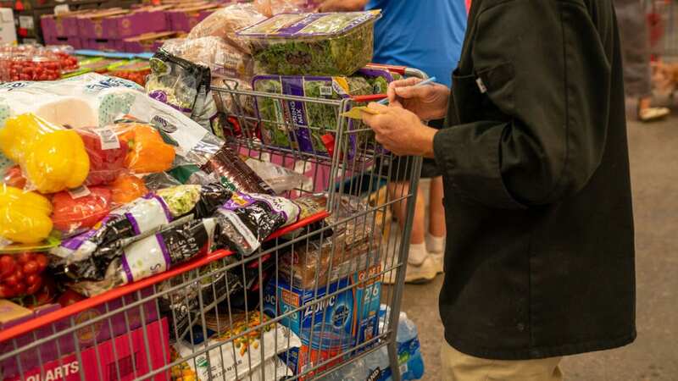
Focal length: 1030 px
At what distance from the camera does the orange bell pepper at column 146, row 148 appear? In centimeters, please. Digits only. 172
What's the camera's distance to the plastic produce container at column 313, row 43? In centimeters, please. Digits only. 193
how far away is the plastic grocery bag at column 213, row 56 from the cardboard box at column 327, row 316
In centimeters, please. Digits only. 58
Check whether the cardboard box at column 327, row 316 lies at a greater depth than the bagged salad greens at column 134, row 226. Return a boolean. true
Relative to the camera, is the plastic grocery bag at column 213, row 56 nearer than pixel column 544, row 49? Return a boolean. false
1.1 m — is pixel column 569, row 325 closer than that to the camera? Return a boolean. false
